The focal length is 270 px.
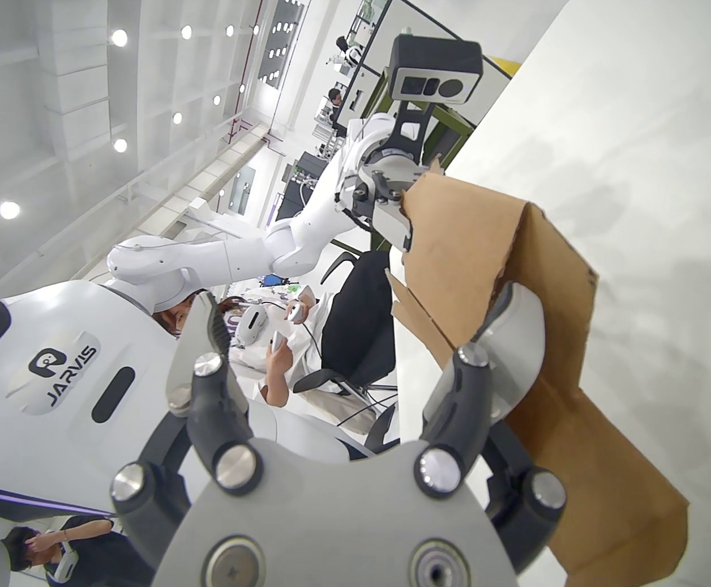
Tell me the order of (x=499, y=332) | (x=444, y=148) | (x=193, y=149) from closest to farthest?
(x=499, y=332)
(x=444, y=148)
(x=193, y=149)

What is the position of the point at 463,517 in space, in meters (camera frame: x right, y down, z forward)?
(0.021, 0.044, 0.052)

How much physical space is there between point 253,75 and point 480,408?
26.091ft

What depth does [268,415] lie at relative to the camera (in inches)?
19.63

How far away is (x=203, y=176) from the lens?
562.6cm

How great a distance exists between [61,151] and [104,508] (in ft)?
17.11

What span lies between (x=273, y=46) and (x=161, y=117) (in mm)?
2997

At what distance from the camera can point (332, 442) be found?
0.56 metres

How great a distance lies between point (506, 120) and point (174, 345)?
654 mm

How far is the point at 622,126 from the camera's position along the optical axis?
0.790 ft

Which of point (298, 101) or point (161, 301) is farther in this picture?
point (298, 101)

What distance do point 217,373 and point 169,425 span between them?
0.064 feet

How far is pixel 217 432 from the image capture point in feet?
0.21

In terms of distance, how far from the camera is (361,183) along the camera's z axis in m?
0.23

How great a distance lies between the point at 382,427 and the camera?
2.867 feet

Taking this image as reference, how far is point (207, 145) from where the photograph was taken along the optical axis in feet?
18.36

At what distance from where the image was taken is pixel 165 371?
1.234 feet

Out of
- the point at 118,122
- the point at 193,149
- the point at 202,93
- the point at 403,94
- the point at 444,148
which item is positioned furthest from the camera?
the point at 193,149

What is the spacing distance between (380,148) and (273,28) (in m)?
7.55

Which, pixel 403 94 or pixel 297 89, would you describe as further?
pixel 297 89

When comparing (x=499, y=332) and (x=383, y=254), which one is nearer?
(x=499, y=332)

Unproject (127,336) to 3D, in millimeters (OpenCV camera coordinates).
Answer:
(-307, 58, 347)

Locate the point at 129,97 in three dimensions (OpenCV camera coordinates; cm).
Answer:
(-352.4, -303.5, 367.8)
